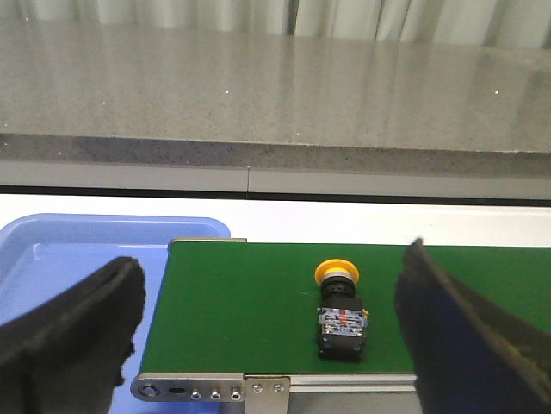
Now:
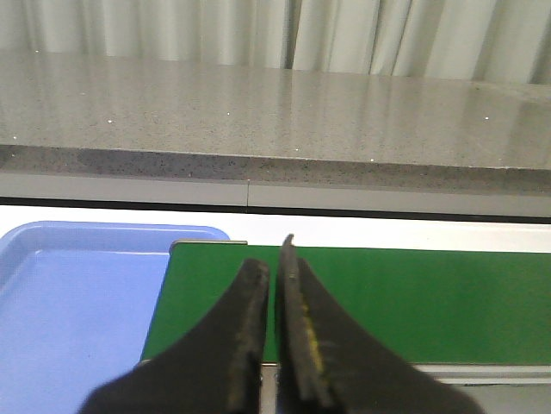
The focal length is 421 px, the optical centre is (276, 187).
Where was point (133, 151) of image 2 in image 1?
[129, 138]
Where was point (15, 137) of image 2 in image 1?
[6, 124]
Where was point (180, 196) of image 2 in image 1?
[179, 182]
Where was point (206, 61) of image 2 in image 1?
[204, 28]
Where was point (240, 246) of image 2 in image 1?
[240, 244]
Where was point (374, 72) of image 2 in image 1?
[380, 38]
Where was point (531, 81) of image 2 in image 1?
[545, 46]
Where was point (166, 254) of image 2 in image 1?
[165, 250]
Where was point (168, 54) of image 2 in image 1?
[164, 20]
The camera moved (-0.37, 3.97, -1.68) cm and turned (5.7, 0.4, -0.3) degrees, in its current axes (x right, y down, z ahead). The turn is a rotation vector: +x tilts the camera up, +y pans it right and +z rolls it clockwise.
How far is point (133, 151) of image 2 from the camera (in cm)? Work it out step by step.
Match in image 1: (129, 138)
Lens distortion: small
Without the rotation = (129, 138) rotated by (-5.7, -0.4, 0.3) degrees = (127, 179)
Shift in y = 179 - 151 = 28 px
Pixels from centre = 179 - 187 = -8 px
Depth = (focal length × move down - pixels from centre × move ahead) / shift = (421 × 3.97 - (-8) × (-1.68)) / 28 = (1671.37 - 13.44) / 28 = 1657.93 / 28 = 59.2 cm
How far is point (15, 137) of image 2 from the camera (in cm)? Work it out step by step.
Match in image 1: (6, 124)
Lens distortion: small
Without the rotation = (6, 124) rotated by (-5.7, -0.4, 0.3) degrees = (5, 165)
Shift in y = 165 - 137 = 28 px
Pixels from centre = 165 - 187 = -22 px
Depth = (focal length × move down - pixels from centre × move ahead) / shift = (421 × 3.97 - (-22) × (-1.68)) / 28 = (1671.37 - 36.96) / 28 = 1634.41 / 28 = 58.4 cm
